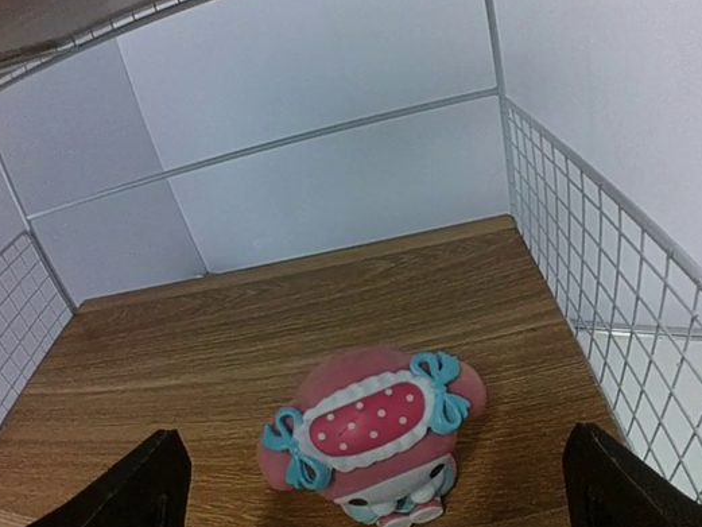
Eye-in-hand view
Tool tip moves 300mm along its heading. Still short of the board seen at [294, 305] afterwards?
1) No
2) Yes
=> 1
What is the lateral distance, with direction, from the gripper tips to the board seen at [294, 305]?
1) left: 40mm
2) right: 40mm
=> 1
